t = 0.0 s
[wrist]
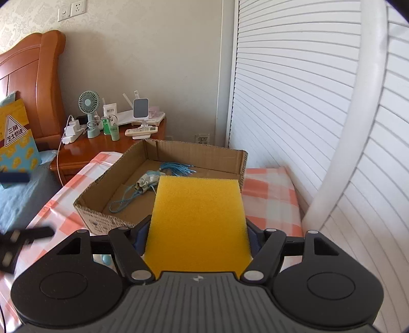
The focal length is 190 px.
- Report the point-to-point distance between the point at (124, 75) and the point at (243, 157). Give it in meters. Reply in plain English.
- It's about 0.762 meters.
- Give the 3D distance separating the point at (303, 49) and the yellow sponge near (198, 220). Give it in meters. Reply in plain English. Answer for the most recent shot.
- About 0.428 meters, straight-line.
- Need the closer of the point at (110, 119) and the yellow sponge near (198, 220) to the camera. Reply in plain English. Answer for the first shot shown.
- The yellow sponge near (198, 220), by the look of it.
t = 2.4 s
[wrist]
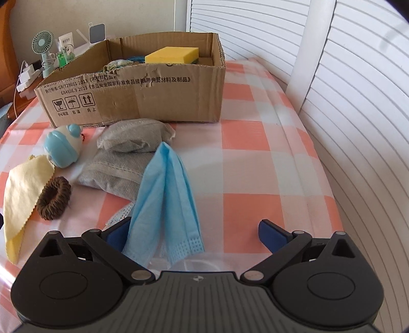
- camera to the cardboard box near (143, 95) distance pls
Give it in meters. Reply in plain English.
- Looks like 0.190 meters.
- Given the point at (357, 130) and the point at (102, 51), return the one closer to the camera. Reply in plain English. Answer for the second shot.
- The point at (357, 130) is closest.
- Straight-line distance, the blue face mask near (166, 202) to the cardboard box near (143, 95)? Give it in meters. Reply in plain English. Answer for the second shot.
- Just about 0.131 meters.
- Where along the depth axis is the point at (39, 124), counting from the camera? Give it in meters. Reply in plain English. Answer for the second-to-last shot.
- Estimated at 0.641 meters.
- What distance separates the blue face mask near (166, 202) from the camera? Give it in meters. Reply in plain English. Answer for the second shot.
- Approximately 0.123 meters.
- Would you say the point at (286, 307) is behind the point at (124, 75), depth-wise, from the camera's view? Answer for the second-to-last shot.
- no
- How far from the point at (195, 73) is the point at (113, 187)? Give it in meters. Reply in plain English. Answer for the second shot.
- About 0.133 meters apart.
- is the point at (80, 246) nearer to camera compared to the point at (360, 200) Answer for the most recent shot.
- yes
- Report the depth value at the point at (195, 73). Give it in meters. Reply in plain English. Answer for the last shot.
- Close to 0.171 meters.
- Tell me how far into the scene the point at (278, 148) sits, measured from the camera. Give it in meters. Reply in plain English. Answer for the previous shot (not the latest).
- Depth: 0.503 meters.
